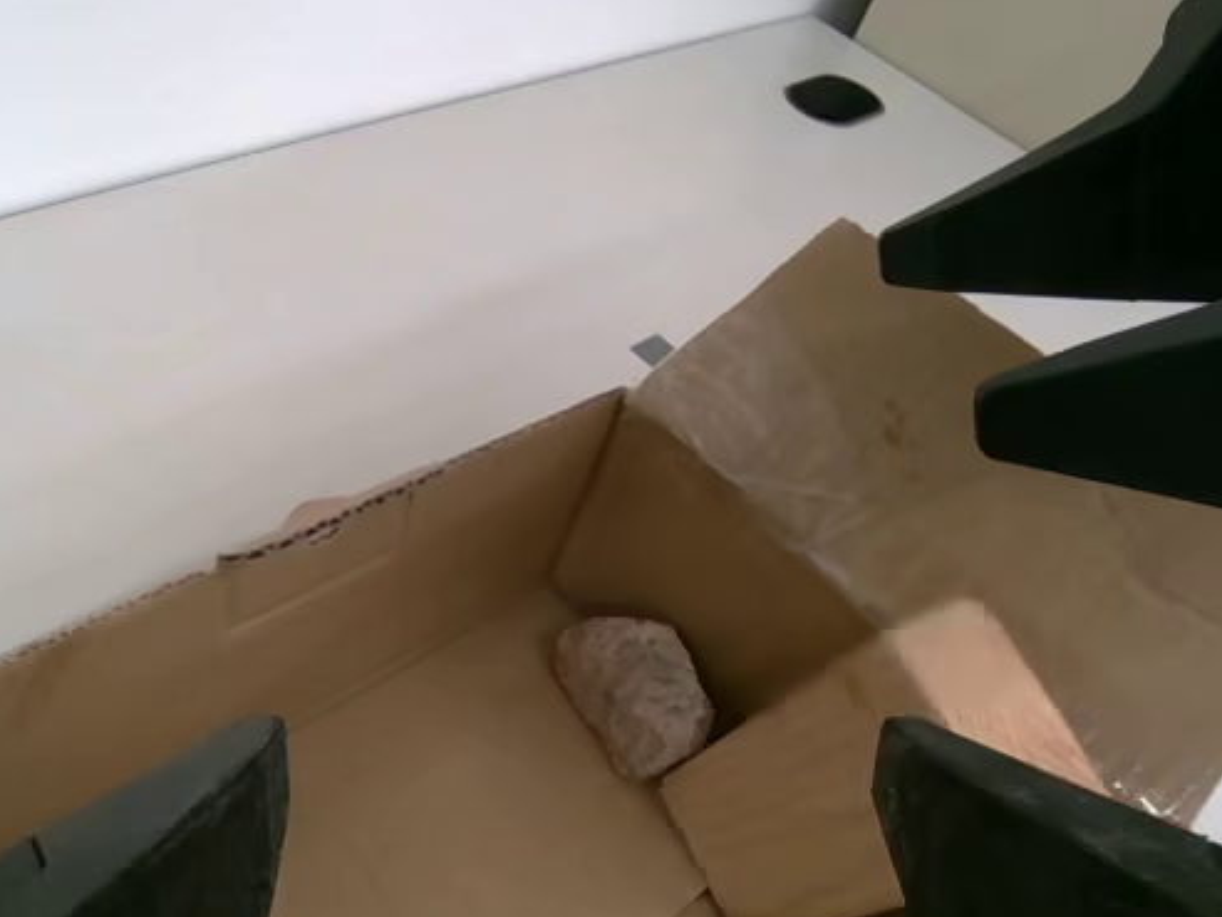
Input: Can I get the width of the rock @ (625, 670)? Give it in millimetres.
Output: 42 millimetres
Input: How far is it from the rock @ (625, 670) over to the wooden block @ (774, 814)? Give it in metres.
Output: 0.072 metres
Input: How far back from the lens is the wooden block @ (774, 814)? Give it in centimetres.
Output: 28.0 centimetres
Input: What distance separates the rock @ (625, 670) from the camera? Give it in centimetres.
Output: 32.8 centimetres
